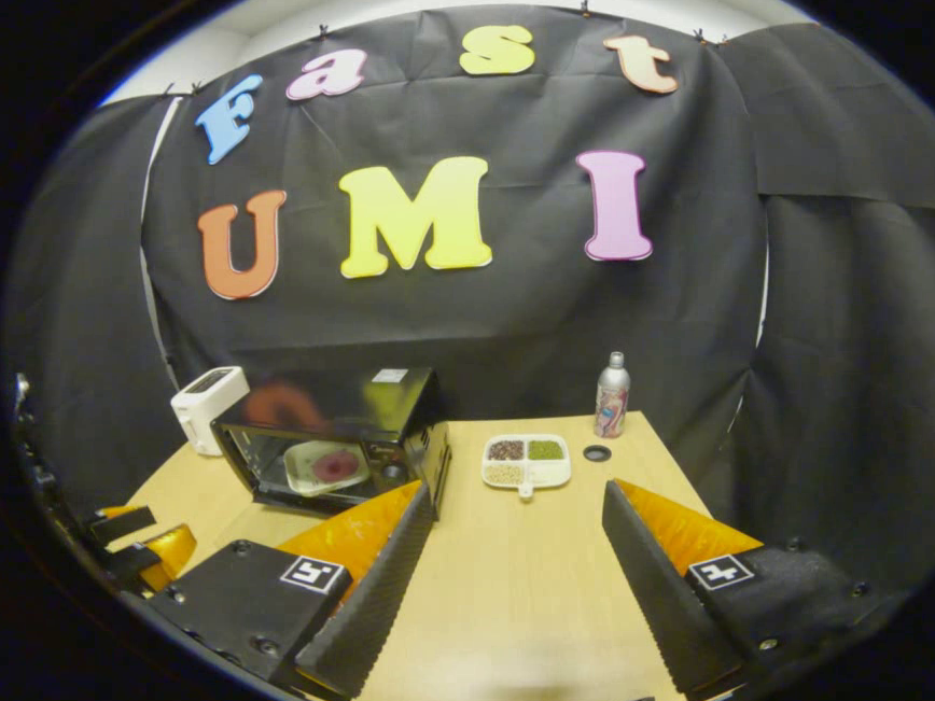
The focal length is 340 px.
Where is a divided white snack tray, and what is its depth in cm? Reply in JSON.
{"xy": [544, 472], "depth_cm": 56.7}
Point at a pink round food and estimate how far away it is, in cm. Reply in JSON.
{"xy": [338, 463], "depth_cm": 51.9}
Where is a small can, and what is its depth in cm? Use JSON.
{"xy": [611, 391], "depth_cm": 63.7}
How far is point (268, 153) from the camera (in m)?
0.570
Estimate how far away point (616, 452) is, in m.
0.624
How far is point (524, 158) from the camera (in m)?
0.656
